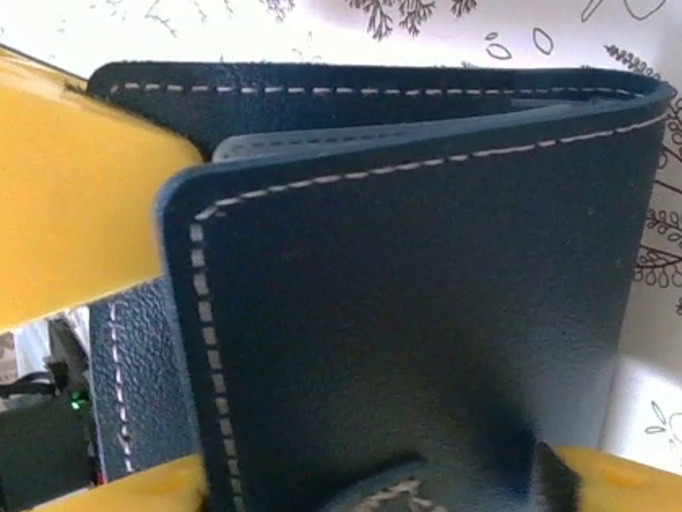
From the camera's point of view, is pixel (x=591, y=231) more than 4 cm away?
yes

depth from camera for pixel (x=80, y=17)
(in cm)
around 32.7 cm

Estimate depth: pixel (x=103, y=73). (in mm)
around 81 mm

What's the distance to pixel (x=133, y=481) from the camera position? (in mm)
around 82 mm

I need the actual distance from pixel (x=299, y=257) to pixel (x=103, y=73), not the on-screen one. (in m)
around 0.040 m

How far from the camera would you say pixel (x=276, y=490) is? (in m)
around 0.070 m

